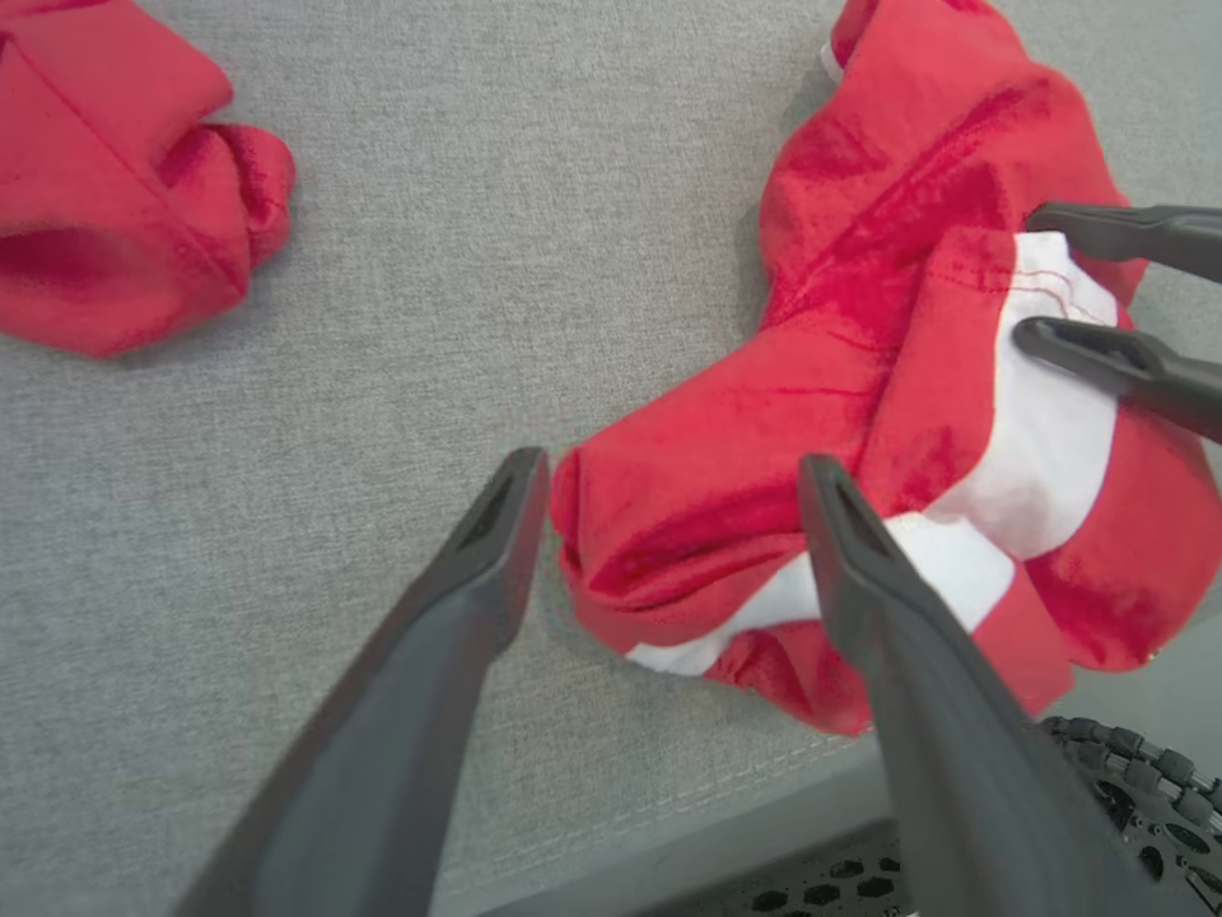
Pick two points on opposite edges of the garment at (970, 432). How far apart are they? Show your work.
Actual size ~ 12.8 cm
Opposite edges: (766, 305), (1208, 581)
Size in pixels = sqrt((1208 - 766)**2 + (581 - 305)**2) = 521 px
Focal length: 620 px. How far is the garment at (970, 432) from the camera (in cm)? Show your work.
Distance = focal length * actual size / size in pixels = 620 * 12.8 / 521 = 15.2 cm
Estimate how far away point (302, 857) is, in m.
0.050
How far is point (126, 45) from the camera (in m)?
0.120
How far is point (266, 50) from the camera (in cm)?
16.5
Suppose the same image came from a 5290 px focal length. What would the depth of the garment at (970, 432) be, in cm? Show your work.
Distance = focal length * actual size / size in pixels = 5290 * 12.8 / 521 = 130.0 cm
